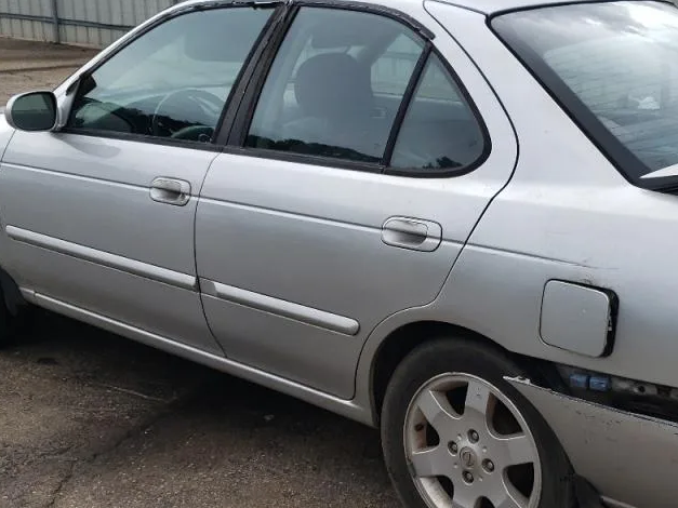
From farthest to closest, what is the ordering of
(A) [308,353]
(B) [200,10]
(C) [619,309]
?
(B) [200,10]
(A) [308,353]
(C) [619,309]

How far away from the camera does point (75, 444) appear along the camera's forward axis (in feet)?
13.1

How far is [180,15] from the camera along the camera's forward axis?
13.4ft

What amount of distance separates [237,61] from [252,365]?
1039 millimetres

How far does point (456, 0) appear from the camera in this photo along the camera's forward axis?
3255mm

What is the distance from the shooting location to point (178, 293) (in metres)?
3.76

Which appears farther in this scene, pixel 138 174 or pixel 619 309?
pixel 138 174

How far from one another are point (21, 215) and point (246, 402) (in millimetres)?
1159

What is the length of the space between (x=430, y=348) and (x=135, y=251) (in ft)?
4.47

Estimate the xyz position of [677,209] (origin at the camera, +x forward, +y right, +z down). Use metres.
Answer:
(2.47, 0.80, -0.11)

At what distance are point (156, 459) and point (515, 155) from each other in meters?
1.80

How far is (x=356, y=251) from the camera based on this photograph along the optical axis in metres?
3.09

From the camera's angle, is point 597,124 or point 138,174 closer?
point 597,124

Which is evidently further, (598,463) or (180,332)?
(180,332)

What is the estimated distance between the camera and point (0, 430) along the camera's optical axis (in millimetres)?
4140

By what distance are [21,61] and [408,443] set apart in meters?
15.0

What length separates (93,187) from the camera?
13.2 ft

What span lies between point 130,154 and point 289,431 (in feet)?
3.80

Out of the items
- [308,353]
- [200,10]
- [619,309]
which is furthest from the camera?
[200,10]

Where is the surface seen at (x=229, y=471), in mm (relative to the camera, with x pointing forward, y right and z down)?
(3730, -371, 748)

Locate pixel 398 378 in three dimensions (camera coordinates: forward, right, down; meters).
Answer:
(3.07, 0.17, 0.36)

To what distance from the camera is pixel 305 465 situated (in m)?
3.77

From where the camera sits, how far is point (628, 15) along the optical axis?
3499mm
